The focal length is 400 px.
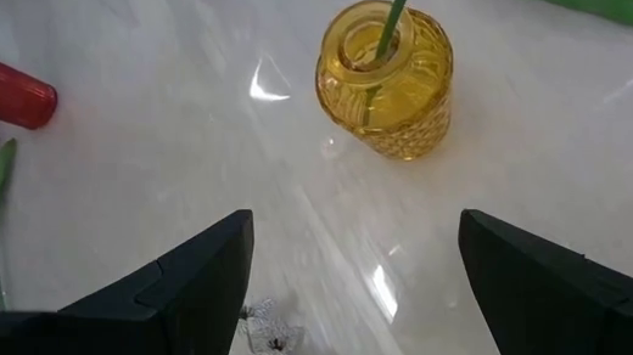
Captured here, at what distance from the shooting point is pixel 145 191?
0.344m

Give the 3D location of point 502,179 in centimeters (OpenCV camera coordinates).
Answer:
(11.4, 0.1, 23.7)

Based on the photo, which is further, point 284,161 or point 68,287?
point 68,287

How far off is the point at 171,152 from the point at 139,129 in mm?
48

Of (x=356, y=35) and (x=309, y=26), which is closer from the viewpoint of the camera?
(x=356, y=35)

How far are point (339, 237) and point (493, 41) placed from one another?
16.9 centimetres

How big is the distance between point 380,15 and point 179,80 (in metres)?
0.234

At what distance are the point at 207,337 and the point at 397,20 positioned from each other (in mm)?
145

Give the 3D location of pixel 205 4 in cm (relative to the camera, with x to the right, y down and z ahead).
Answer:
(-10.5, -16.4, 36.8)

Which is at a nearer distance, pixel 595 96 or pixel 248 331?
pixel 595 96

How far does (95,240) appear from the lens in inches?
13.88

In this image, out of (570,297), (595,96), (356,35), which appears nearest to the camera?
(570,297)

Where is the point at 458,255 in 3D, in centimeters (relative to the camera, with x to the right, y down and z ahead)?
(8.6, 4.7, 23.8)

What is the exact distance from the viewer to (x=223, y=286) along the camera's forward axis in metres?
0.081

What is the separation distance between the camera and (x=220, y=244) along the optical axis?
82 millimetres

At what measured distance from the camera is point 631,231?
0.677 ft

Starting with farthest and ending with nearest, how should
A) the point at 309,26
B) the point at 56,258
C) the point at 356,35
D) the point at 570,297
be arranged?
the point at 56,258 > the point at 309,26 > the point at 356,35 > the point at 570,297

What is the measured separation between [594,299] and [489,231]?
0.030 metres

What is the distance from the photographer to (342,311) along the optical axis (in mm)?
257

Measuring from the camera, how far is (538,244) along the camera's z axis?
0.082 m

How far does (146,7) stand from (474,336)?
412 millimetres

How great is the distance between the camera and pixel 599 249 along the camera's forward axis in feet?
0.690

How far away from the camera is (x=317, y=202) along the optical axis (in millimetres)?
281
